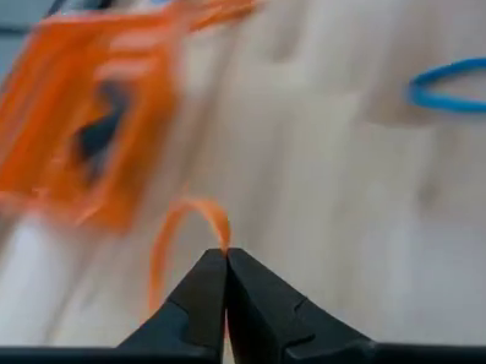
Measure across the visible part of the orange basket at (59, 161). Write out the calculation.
Real size ≈ 11.9 cm
Edge pixels: (22, 53), (164, 134)
Size in pixels = √((164 − 22)² + (134 − 53)²) = 163 px
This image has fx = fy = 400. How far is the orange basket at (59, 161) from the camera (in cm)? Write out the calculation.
Depth = focal length × real size ÷ size in pixels = 400 × 11.9 ÷ 163 = 29.2 cm
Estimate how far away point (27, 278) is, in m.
0.265
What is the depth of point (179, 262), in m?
0.237
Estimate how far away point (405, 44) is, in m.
0.258
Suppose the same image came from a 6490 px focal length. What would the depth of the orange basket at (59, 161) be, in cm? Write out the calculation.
Depth = focal length × real size ÷ size in pixels = 6490 × 11.9 ÷ 163 = 473.8 cm
